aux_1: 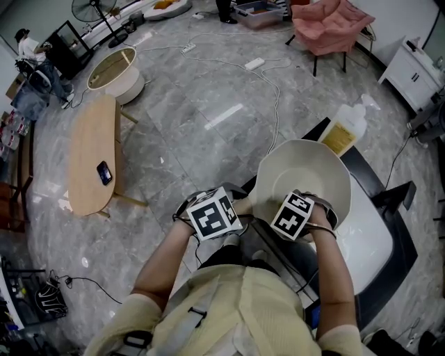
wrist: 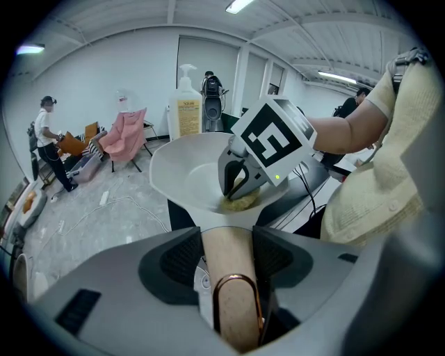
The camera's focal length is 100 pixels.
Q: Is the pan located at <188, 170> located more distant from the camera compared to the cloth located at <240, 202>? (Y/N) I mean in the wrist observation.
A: Y
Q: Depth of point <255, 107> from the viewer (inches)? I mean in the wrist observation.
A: Its depth is about 3.5 in.
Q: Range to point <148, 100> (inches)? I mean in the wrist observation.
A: 69.6 in, roughly.
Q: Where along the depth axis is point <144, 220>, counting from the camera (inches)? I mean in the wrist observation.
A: Somewhere near 34.2 in.
